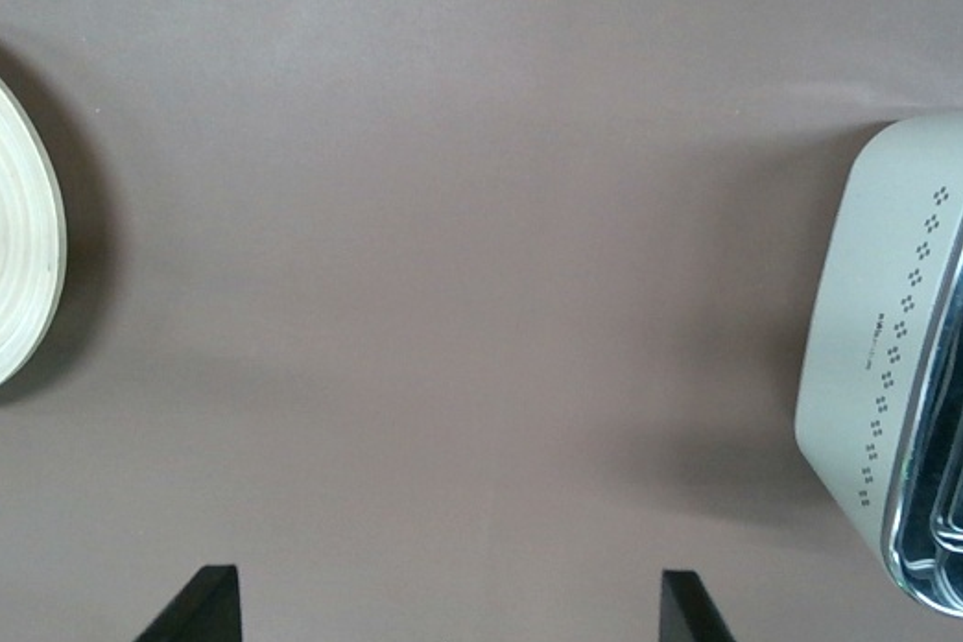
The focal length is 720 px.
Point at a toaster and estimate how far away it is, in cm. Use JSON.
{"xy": [917, 353], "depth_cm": 33.2}
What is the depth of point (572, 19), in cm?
46.3
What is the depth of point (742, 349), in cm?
50.4
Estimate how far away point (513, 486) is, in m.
0.546
